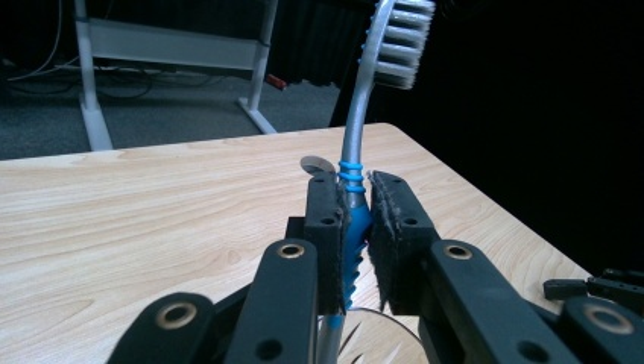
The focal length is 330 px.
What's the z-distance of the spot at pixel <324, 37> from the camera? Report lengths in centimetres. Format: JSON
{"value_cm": 231}
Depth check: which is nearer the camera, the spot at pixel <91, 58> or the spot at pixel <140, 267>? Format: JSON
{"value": "spot at pixel <140, 267>"}
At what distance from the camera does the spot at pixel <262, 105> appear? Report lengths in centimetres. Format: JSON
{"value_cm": 197}
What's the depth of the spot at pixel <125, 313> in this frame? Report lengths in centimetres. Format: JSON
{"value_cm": 23}
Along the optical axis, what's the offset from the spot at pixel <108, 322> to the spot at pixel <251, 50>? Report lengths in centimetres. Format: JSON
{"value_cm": 142}
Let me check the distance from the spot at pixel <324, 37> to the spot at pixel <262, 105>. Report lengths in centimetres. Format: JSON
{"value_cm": 75}
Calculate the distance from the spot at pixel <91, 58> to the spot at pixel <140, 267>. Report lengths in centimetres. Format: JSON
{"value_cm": 138}
